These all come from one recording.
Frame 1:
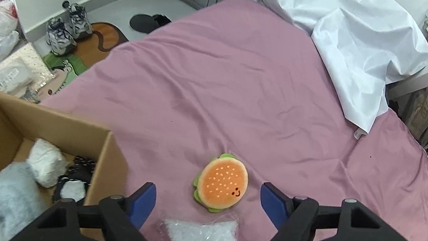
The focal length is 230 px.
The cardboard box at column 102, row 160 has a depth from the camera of 152mm.
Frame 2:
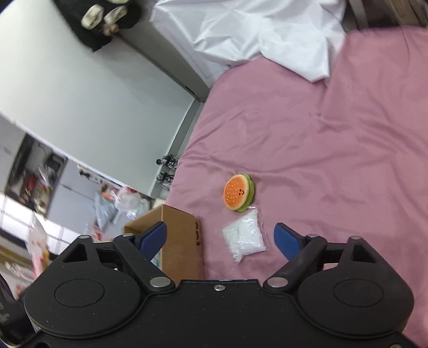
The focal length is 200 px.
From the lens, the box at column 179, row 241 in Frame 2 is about 324mm away.
